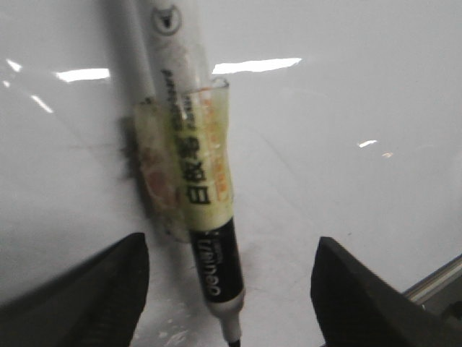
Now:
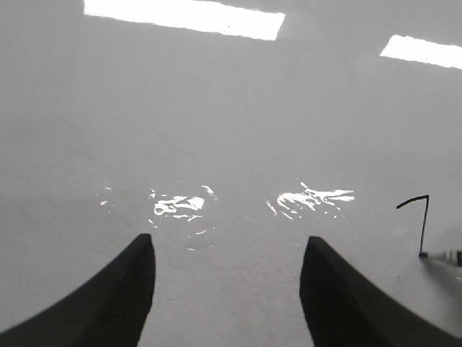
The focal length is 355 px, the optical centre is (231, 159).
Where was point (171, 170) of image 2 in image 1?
out of view
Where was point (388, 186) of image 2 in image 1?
[358, 74]
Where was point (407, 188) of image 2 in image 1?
[388, 77]
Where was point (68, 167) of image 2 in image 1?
out of view
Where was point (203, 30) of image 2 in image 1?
out of view
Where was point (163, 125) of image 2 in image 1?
out of view
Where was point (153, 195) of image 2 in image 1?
out of view
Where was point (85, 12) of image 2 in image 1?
out of view
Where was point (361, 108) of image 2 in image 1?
out of view
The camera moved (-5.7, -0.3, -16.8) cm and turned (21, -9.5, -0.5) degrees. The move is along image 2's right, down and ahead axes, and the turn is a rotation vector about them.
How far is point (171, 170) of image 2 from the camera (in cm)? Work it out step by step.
Same point in image 1: out of view, so can't triangulate
Depth ≈ 24.2 cm
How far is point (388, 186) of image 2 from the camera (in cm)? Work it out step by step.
Same point in image 1: (358, 74)
Lens distortion: small
Without the rotation = (358, 74) rotated by (-21, 9.5, 0.5) degrees = (427, 206)
Shift in x = 427 - 388 = 39 px
Pixels from centre = 427 - 231 = 196 px
Depth = (focal length × move right - pixels from centre × move ahead) / shift = (355 × (-5.7) - 196 × (-16.8)) / 39 = (-2023.5 - (-3292.8)) / 39 = 1269.3 / 39 = 32.5 cm
